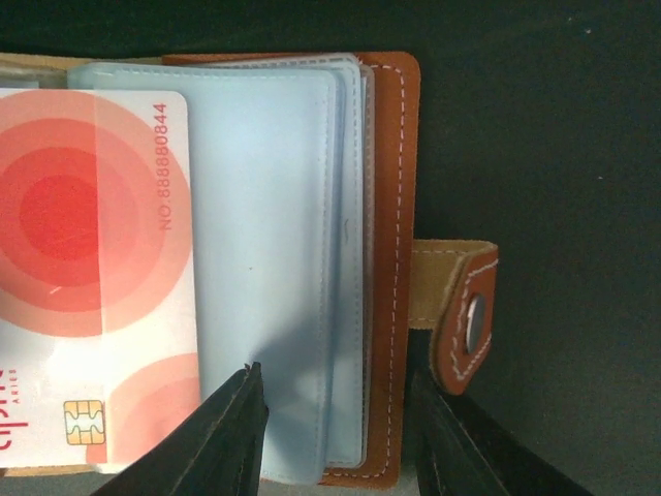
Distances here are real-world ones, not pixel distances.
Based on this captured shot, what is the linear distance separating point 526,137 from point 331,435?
3.27 inches

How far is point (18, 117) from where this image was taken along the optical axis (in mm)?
82

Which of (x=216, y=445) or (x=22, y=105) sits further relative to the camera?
(x=22, y=105)

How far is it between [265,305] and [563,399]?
0.250 feet

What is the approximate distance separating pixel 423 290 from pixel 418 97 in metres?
0.042

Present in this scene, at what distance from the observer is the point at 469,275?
0.261 ft

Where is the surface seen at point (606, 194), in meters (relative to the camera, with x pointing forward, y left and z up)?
(0.092, -0.065, 0.013)

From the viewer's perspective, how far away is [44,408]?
0.093 metres

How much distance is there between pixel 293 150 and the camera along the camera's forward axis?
0.271 ft

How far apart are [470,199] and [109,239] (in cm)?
8.1

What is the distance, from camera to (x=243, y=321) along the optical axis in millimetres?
89

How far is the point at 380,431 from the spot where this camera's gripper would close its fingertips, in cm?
1.5

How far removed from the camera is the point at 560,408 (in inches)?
3.88

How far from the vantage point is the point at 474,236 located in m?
0.096

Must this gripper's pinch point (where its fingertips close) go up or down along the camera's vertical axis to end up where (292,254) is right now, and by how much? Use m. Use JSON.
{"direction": "up", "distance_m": 0.032}

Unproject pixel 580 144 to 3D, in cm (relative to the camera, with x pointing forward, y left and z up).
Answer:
(9.1, -5.8, 2.4)

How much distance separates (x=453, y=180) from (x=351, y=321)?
1.60 inches

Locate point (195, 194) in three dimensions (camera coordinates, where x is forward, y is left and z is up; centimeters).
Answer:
(8.6, 2.8, 1.2)

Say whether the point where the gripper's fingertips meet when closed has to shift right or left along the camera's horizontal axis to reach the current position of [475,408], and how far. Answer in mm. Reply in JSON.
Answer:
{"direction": "right", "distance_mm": 23}

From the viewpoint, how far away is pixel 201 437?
0.199 ft

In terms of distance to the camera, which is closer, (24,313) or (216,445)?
(216,445)

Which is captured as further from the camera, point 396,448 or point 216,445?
point 396,448

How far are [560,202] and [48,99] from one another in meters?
0.113

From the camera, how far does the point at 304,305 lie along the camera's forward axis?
3.44 inches

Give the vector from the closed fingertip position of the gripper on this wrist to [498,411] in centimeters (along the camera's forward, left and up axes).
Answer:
(0.4, -4.0, -0.7)
